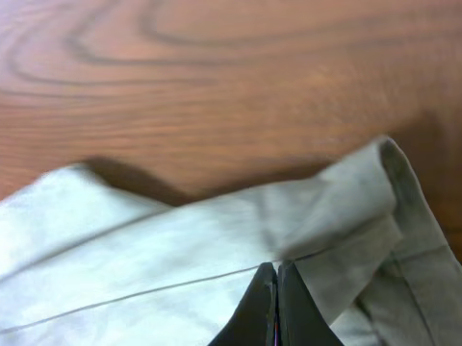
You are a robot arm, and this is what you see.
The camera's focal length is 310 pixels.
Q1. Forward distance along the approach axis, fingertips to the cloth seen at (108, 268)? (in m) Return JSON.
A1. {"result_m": 0.055}

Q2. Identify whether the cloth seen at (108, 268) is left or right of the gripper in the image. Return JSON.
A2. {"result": "left"}

